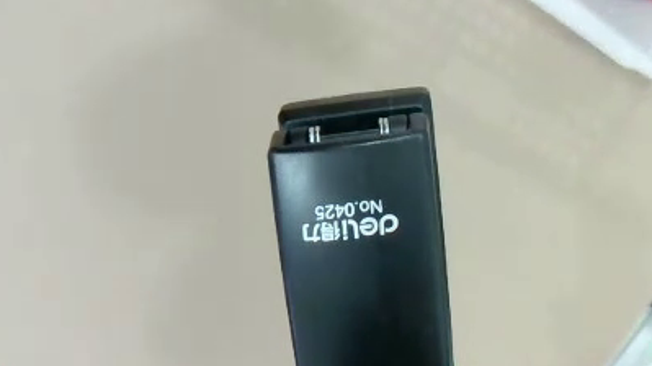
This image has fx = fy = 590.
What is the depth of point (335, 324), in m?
0.10
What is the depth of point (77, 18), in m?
0.32
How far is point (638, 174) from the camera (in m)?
0.39
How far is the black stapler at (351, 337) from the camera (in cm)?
10.8
